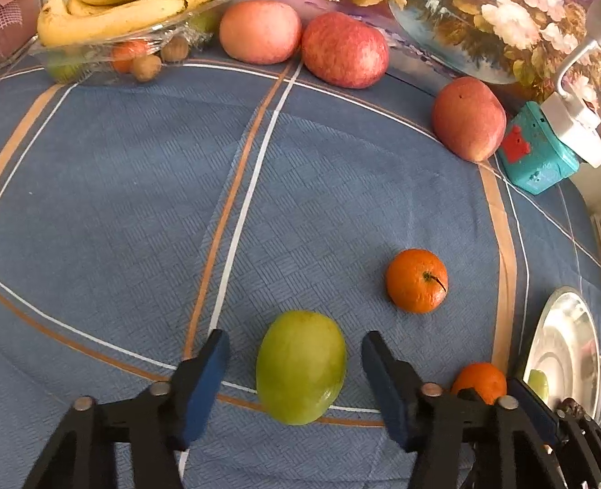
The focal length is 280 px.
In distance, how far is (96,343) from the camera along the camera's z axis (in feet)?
0.352

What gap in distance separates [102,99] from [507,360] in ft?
1.267

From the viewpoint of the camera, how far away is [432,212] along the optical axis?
18.4cm

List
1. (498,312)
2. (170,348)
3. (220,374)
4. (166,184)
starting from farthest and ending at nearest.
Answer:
(498,312)
(166,184)
(170,348)
(220,374)

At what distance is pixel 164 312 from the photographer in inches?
4.87

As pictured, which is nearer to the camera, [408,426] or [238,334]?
[408,426]

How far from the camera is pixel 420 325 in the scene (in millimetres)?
153

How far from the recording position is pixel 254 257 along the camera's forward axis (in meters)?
0.145

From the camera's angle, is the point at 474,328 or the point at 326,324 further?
the point at 474,328

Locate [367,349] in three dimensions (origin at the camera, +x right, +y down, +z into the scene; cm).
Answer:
(2.8, 4.3, 10.6)

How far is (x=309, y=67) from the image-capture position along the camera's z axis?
0.687 ft

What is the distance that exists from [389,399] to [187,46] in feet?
0.899

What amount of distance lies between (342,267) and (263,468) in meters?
0.119

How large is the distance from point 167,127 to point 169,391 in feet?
0.537

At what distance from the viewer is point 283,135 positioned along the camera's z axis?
0.178 meters

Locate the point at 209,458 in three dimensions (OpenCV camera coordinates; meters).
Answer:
(-0.045, 0.105, 0.101)

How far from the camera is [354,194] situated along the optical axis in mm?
173

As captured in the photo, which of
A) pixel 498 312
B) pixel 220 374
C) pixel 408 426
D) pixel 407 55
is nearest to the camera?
pixel 408 426

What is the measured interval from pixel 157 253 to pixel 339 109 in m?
0.169

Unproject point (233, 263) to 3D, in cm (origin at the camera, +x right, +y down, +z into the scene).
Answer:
(-3.5, 1.0, 14.1)

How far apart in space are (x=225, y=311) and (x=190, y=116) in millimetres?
135

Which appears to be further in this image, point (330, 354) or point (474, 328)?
point (474, 328)

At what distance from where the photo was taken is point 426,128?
0.742 feet
